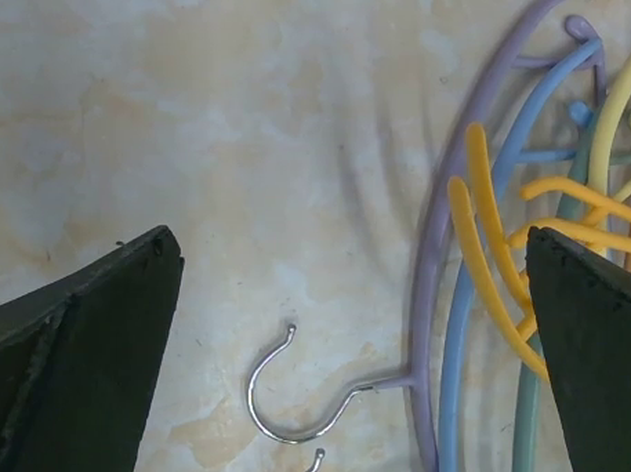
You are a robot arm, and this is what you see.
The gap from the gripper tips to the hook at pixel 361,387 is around 167 mm.
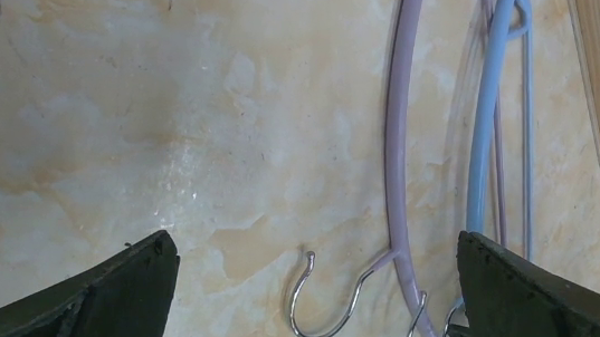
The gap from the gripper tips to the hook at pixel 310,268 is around 106 mm.
